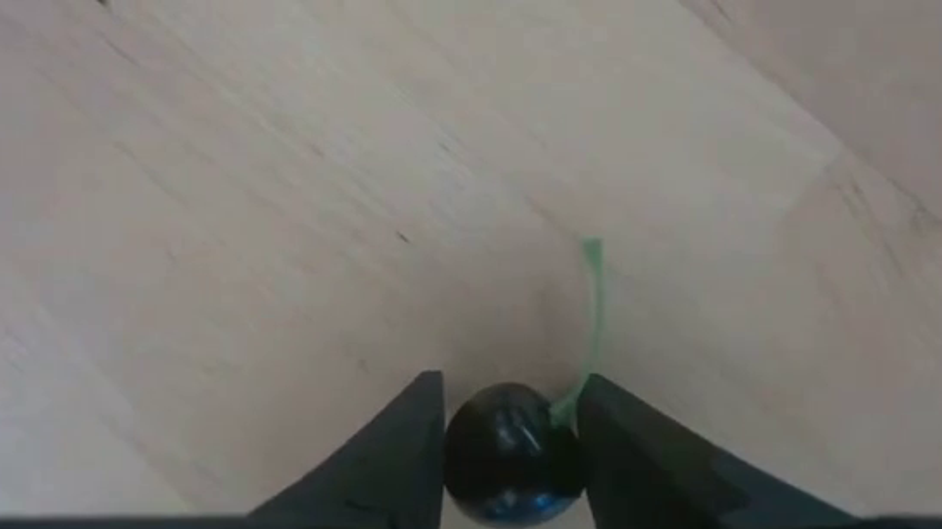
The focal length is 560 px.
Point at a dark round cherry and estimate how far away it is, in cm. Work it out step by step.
Pixel: (512, 455)
Edge pixels: (461, 406), (556, 514)
Size in the image = sqrt((556 - 461)^2 + (514 - 406)^2) = 144 px
Actual size: about 2.4 cm
Distance = focal length * actual size / size in the image = 560 * 2.4 / 144 = 9.3 cm
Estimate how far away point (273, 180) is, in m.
0.11
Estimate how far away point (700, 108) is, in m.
0.10
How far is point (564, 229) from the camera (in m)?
0.10
